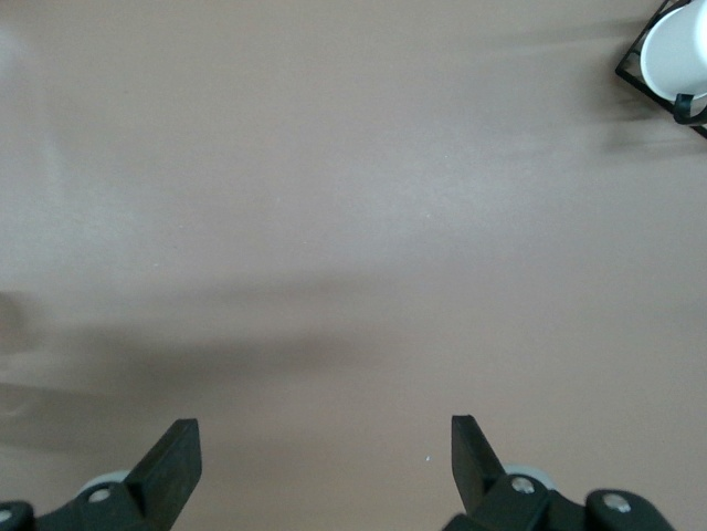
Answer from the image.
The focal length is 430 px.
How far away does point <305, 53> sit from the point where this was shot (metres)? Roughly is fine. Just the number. 0.53
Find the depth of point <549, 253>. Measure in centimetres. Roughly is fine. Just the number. 54
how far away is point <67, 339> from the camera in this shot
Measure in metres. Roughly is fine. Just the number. 0.58
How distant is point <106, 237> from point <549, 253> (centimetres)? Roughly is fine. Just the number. 58
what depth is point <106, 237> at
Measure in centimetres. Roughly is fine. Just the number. 57
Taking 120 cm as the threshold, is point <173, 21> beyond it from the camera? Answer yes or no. No
